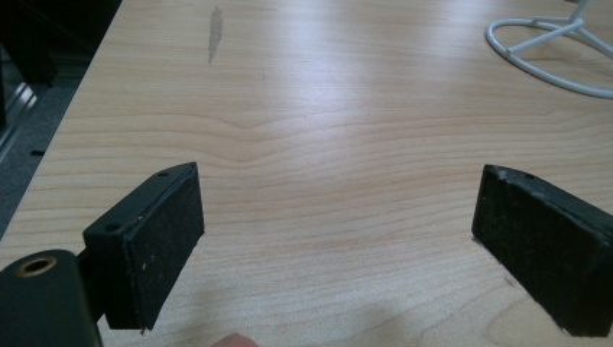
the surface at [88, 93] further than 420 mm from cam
no
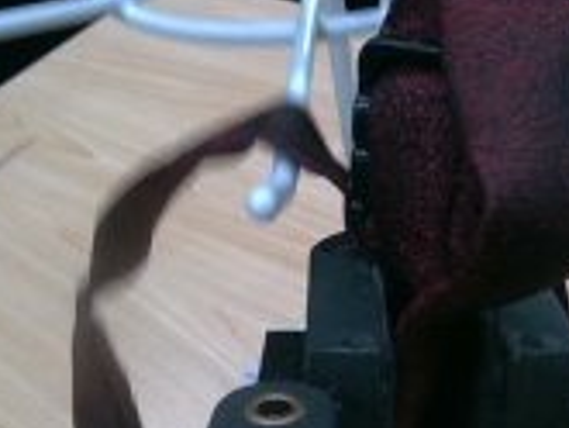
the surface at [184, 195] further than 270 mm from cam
yes
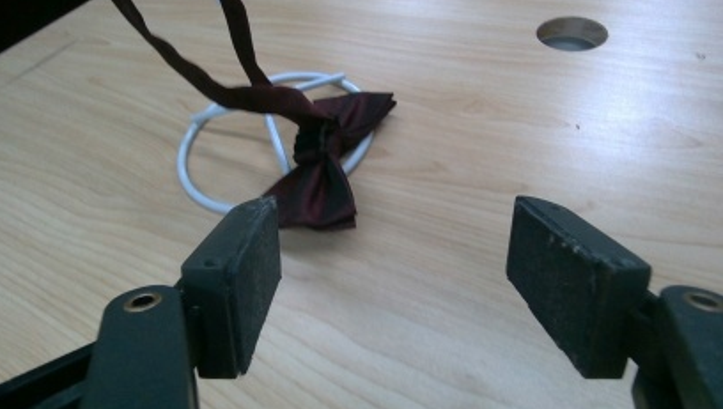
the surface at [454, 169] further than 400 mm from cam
no
